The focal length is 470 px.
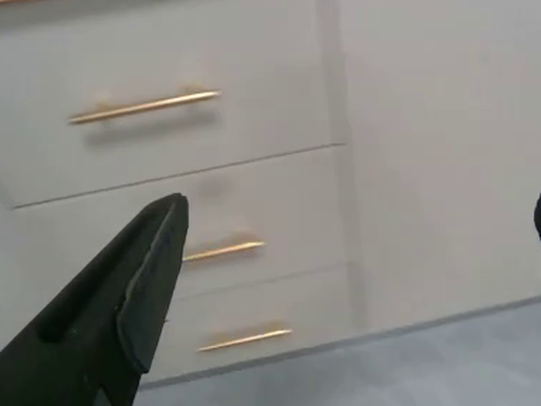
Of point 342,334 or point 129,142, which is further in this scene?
point 342,334

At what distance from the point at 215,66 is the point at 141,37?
8.2 cm

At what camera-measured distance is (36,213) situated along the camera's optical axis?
2.107 ft

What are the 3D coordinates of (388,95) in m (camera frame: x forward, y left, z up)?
(0.603, -0.157, 0.142)

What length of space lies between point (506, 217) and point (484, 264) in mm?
121

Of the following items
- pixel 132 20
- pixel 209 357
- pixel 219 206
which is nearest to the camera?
pixel 132 20

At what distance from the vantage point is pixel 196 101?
557 mm

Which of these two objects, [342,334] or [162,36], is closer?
[162,36]

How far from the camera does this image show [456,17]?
21.52 inches

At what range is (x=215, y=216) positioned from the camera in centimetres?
68.6

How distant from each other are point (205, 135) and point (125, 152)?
0.10 m

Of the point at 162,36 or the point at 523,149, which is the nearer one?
the point at 162,36

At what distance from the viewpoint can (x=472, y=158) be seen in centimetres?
69.2

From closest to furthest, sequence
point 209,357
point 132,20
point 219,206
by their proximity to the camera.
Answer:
1. point 132,20
2. point 219,206
3. point 209,357

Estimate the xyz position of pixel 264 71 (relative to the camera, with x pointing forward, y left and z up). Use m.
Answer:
(0.562, 0.005, 0.156)

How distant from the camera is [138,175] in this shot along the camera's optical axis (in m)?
0.62

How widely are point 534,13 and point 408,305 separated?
1.901 feet

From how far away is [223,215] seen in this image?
2.253 feet

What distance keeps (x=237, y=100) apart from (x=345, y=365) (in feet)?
2.13

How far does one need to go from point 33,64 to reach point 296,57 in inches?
11.03

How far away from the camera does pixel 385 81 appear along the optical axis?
1.941 feet

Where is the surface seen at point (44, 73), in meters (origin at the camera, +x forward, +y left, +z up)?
(0.529, 0.237, 0.138)

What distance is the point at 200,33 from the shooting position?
0.52 meters
